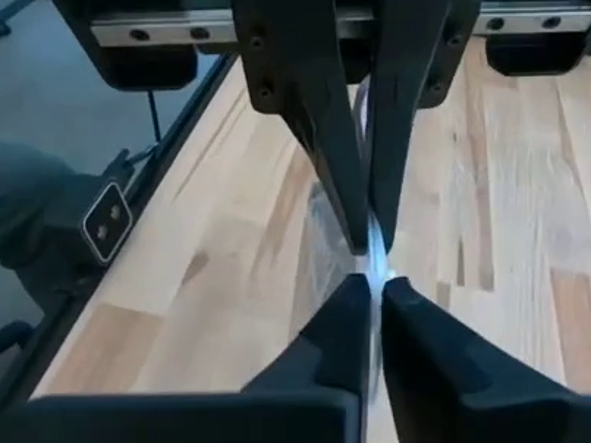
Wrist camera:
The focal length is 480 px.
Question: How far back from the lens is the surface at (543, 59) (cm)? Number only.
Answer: 18.3

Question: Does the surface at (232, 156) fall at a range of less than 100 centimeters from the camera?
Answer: yes

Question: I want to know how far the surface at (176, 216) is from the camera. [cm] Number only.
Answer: 37.6

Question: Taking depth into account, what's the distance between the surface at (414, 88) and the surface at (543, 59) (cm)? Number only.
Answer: 8.5

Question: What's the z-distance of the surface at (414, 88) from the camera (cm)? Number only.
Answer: 13.7

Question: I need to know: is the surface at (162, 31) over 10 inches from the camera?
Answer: no

